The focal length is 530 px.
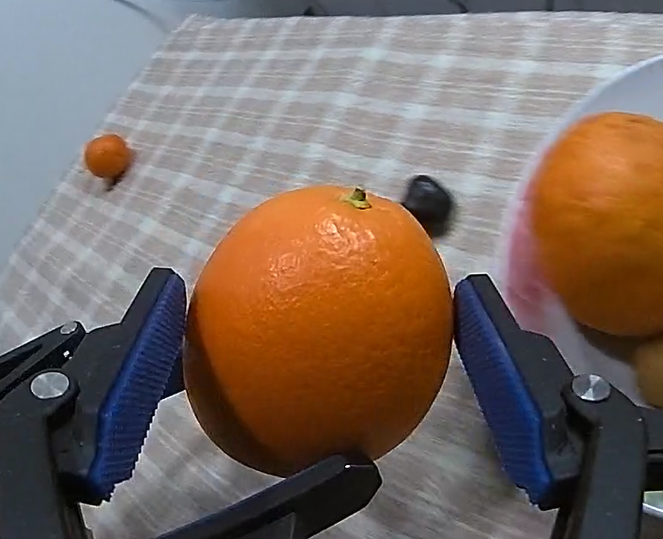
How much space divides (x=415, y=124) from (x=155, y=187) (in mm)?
193

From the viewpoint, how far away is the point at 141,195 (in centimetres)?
36.3

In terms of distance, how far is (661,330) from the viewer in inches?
5.61

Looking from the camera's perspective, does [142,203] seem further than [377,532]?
Yes

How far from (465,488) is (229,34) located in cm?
38.7

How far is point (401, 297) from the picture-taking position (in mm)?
106

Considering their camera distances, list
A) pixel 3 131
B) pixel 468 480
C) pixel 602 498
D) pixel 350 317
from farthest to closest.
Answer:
1. pixel 3 131
2. pixel 468 480
3. pixel 350 317
4. pixel 602 498

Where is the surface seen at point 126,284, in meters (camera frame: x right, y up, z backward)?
(-0.130, -0.013, -0.322)

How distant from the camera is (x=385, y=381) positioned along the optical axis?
0.107 m

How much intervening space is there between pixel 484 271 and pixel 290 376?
13.8 centimetres

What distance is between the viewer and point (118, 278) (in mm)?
328

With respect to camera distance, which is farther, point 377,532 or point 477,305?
point 377,532

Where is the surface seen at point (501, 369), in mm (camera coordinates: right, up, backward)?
(31, -19, -92)

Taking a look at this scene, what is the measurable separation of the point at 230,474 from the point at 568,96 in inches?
9.43

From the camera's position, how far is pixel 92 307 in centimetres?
32.5

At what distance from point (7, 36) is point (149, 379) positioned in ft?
1.361

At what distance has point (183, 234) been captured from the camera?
32.1cm

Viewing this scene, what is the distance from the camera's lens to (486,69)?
0.266 metres

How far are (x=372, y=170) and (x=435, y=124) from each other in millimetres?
42

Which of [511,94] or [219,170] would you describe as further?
[219,170]

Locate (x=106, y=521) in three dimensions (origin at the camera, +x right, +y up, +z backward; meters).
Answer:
(-0.113, -0.139, -0.239)

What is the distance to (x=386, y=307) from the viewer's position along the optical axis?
0.105 meters

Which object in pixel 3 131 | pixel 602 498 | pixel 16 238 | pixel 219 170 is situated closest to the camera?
pixel 602 498
